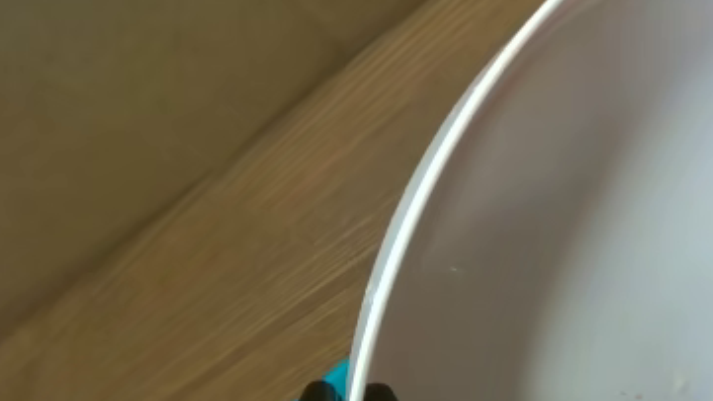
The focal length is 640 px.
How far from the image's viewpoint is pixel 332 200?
44.0 cm

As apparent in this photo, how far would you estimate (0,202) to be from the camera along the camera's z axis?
48.6 centimetres

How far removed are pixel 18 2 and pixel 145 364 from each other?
0.264m

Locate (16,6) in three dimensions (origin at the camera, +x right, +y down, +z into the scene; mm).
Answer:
(-204, -116, 378)

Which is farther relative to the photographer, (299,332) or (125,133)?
(125,133)

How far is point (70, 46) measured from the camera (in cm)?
40.9

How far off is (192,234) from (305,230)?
0.116 meters

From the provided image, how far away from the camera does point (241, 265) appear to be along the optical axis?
46.3 cm

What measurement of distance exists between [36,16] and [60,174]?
0.454 ft

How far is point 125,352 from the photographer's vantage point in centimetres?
49.5

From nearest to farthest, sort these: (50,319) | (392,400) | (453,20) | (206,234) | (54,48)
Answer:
1. (392,400)
2. (54,48)
3. (453,20)
4. (206,234)
5. (50,319)

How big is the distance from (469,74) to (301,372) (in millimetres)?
218

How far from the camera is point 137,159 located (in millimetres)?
498

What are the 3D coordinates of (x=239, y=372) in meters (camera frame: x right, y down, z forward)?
(-0.076, 0.113, 0.422)

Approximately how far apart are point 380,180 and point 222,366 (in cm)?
16.3

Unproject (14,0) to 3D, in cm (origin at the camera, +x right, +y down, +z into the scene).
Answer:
(-20.4, -11.9, 37.5)

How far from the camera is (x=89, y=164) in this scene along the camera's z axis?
1.600 ft

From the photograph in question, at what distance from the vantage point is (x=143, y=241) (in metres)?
0.544

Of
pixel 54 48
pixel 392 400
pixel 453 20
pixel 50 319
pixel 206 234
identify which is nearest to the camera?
pixel 392 400

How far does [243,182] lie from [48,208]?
15.9 cm

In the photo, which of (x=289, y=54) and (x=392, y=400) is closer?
(x=392, y=400)

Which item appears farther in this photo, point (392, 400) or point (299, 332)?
point (299, 332)

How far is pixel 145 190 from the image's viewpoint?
1.725 ft
